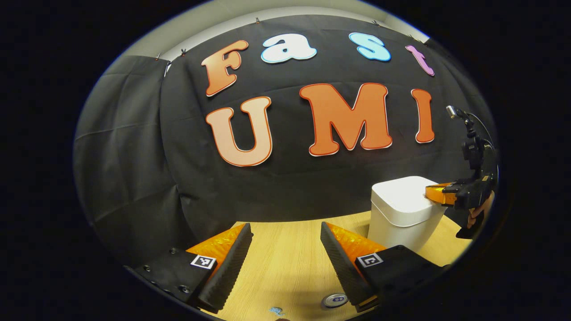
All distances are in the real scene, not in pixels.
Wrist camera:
Prompt: Tell me how far it is between the spot at (275,217) and the spot at (223,71).
Response: Roughly 0.822 m in a straight line.

Prompt: Looking at this photo, what's the depth of the spot at (272,147)?
Response: Approximately 0.548 m.

Prompt: What is the distance between the camera and the spot at (255,250)?
Response: Looks like 0.460 m.

Prompt: Tell me how far into the scene the spot at (247,175) sits, measured from the camera.
Response: The spot at (247,175) sits about 0.593 m away.

Prompt: How much distance separates the camera from the spot at (275,217)?
Response: Roughly 0.623 m from the viewpoint.

Prompt: Can you tell how far the spot at (250,60) is from the camera?
Response: It's 0.458 m away.

